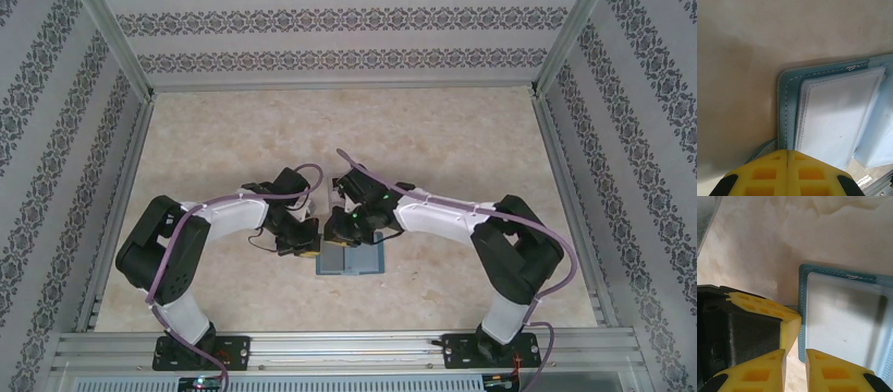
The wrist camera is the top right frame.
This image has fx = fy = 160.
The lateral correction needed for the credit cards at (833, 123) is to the right.
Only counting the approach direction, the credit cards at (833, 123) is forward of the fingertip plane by 1.3 cm.
